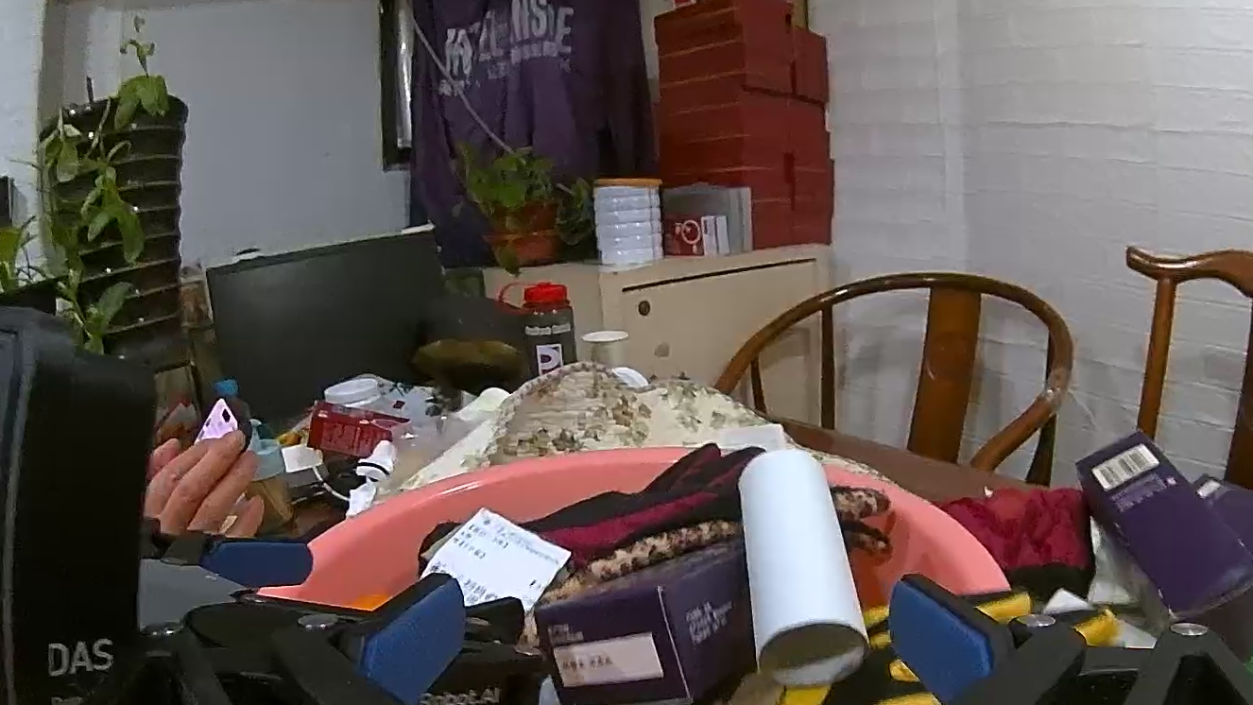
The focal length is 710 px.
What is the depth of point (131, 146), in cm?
60.4
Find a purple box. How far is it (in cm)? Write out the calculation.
Pixel: (651, 632)
Edges: (635, 573), (679, 704)
Size in the image = sqrt((679 - 635)^2 + (704 - 573)^2) = 138 px
True size: about 4.8 cm
Distance from the camera = focal length * true size / size in the image = 710 * 4.8 / 138 = 24.7 cm
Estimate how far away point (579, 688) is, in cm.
24.5
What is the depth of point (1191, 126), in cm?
94.5
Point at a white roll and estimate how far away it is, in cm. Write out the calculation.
Pixel: (802, 566)
Edges: (748, 575), (848, 564)
Size in the image = sqrt((848 - 748)^2 + (575 - 564)^2) = 101 px
True size: about 3.7 cm
Distance from the camera = focal length * true size / size in the image = 710 * 3.7 / 101 = 26.0 cm
